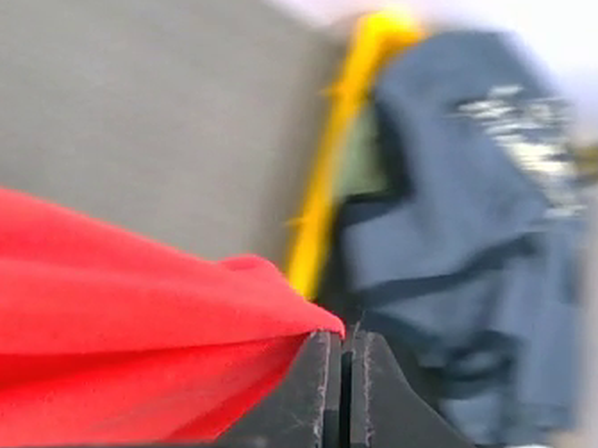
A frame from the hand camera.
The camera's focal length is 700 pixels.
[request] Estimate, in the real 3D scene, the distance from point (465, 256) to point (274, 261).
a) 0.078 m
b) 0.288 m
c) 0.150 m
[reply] c
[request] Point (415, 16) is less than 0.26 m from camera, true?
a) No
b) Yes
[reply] a
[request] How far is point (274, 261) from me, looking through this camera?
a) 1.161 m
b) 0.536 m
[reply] b
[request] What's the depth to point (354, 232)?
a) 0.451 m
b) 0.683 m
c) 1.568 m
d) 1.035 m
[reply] a
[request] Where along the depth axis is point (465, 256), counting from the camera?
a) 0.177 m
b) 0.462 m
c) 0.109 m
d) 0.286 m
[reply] b
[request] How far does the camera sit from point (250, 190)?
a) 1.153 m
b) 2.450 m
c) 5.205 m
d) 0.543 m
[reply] d
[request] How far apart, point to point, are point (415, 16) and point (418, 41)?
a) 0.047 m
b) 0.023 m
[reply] a
